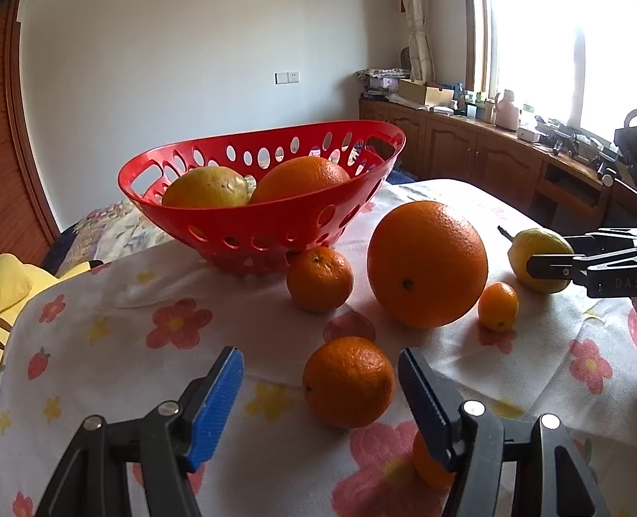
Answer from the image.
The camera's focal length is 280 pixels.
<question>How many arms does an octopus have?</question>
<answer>An octopus has eight arms.</answer>
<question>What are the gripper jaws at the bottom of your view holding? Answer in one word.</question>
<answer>Nothing</answer>
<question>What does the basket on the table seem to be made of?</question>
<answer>It seems to be made of plastic.</answer>
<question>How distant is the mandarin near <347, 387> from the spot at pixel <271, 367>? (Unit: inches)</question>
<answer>2.6 inches</answer>
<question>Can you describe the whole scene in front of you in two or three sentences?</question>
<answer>A table covered with a white cloth printed with flowers holds a red basket with fruit in it, and several orange fruits of different sizes sit around it. Black gripper jaws reach in from the bottom of the view, and another black gripper is at the right beside a yellowish pear-like fruit. Behind the table are a pale wall, a bright window and a wooden cabinet with many items on top.</answer>
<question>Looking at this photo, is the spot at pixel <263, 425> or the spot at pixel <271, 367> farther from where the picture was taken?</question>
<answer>The spot at pixel <271, 367></answer>
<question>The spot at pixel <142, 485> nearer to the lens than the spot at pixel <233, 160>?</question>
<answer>Yes</answer>
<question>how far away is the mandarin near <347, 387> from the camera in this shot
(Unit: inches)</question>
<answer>4.3 inches</answer>
